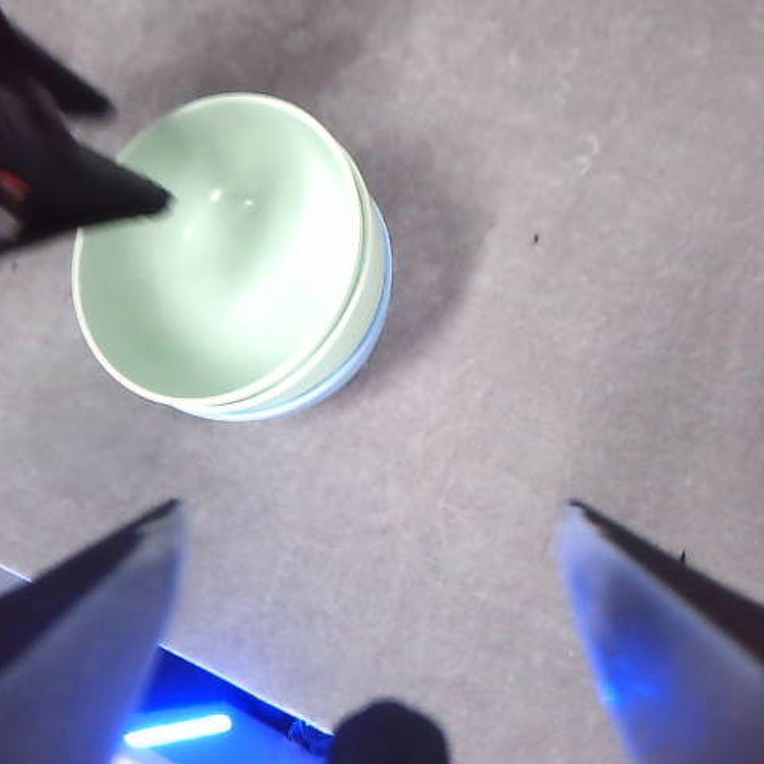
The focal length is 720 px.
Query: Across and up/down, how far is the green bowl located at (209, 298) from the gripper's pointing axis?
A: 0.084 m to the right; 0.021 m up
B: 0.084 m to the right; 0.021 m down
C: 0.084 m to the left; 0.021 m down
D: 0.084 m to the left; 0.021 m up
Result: C
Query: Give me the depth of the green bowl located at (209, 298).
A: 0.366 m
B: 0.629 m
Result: A
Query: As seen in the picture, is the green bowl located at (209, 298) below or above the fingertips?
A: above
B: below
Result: A
